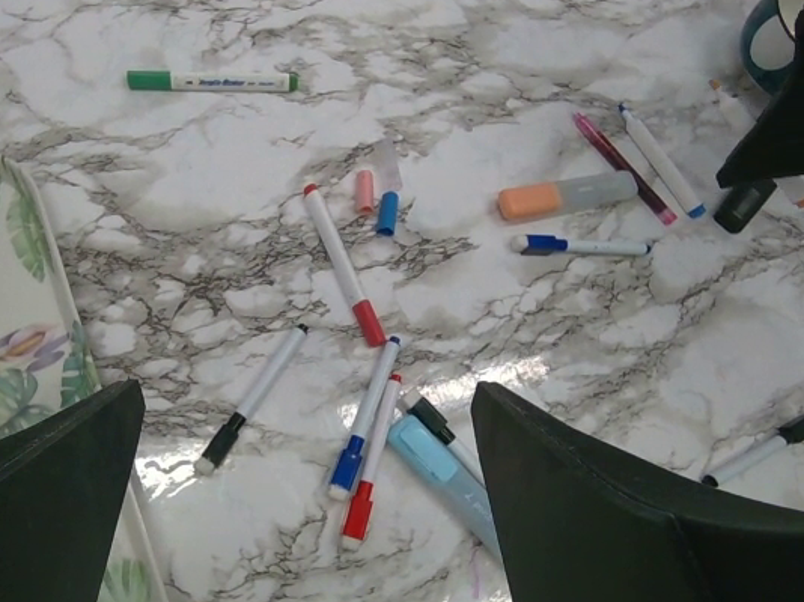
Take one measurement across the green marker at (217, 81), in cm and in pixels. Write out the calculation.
Actual size ≈ 12.3 cm
Endpoints: (127, 80), (297, 83)
Size in the image = √((297 − 127)² + (83 − 80)²) = 170 px
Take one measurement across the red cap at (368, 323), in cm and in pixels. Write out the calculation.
Actual size ≈ 3.1 cm
Endpoints: (359, 302), (378, 345)
Size in the image = √((378 − 359)² + (345 − 302)²) = 47 px
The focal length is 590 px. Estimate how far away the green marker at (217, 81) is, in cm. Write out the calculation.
Distance = focal length × actual size / size in the image = 590 × 12.3 / 170 = 42.7 cm
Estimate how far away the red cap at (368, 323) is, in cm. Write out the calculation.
Distance = focal length × actual size / size in the image = 590 × 3.1 / 47 = 38.9 cm
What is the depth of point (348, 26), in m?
0.476
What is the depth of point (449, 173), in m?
0.447
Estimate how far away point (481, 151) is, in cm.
45.9
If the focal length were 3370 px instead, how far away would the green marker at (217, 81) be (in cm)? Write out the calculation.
Distance = focal length × actual size / size in the image = 3370 × 12.3 / 170 = 243.8 cm
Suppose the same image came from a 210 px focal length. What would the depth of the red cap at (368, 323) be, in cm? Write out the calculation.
Distance = focal length × actual size / size in the image = 210 × 3.1 / 47 = 13.9 cm
